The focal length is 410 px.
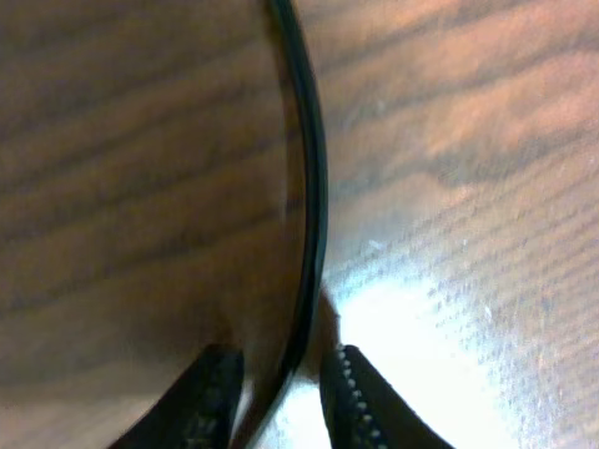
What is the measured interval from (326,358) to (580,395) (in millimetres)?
76

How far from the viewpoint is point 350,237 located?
9.4cm

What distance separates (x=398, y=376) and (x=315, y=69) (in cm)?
7.7

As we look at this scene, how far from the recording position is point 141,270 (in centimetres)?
8.8

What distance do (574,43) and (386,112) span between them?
46 mm

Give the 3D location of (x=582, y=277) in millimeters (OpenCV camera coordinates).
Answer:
(73, 14, 107)

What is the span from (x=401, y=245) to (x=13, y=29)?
92 millimetres

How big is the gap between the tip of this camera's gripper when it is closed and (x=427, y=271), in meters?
0.043

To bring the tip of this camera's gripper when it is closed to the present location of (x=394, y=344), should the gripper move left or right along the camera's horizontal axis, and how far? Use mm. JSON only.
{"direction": "right", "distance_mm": 29}

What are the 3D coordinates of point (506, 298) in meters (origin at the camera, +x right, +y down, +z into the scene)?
(0.052, 0.019, 0.105)

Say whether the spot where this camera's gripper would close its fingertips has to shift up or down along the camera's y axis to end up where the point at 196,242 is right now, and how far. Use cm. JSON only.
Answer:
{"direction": "up", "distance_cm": 3.0}

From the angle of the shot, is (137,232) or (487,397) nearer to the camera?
(137,232)

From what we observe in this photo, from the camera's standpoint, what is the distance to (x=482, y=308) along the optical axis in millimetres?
104

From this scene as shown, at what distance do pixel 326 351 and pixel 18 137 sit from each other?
0.270ft

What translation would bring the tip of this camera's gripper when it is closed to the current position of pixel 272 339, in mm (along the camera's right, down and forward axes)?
(-1, -6, 2)

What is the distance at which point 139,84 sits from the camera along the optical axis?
0.080 metres

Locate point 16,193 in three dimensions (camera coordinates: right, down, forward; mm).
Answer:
(-59, -6, 81)

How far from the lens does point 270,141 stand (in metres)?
0.087

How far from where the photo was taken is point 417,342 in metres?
0.103

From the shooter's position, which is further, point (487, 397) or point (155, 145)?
point (487, 397)

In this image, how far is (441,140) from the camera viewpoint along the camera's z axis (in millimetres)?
93

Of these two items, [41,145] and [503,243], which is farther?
[503,243]

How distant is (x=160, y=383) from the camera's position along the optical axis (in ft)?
0.311

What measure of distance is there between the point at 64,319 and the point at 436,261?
87 mm

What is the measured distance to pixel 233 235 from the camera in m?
0.090
